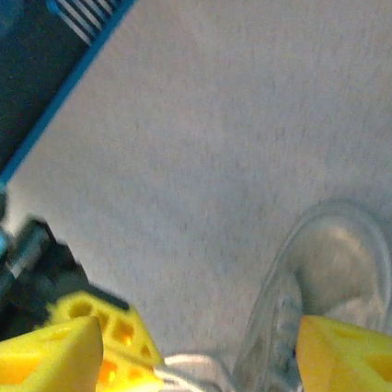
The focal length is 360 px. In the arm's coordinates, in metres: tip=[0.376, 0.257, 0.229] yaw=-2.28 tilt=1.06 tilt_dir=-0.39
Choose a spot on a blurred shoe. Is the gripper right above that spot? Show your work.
Blurred shoe: pixel (344, 271)
Going straight down, the gripper lands at: (348, 378)
Gap right in the picture ≈ 0.018 m
Gap up in the picture ≈ 0.065 m
Picture right, in the arm's axes = (cos(yaw), sin(yaw)) = (cos(-2.28), sin(-2.28)) = (-0.651, -0.759)
Picture up, in the arm's axes = (-sin(yaw), cos(yaw)) = (0.759, -0.651)
Move = gap right × picture right + gap up × picture up = 0.018 × (-0.651, -0.759) + 0.065 × (0.759, -0.651) = (0.038, -0.056) m
Target = tip + move = (0.376, 0.257) + (0.038, -0.056) = (0.414, 0.201) m
Length of the move = √(0.038² + (-0.056)²) = 0.068 m
Lined up (within 0.02 m)? 0.068 ≥ 0.02, so no
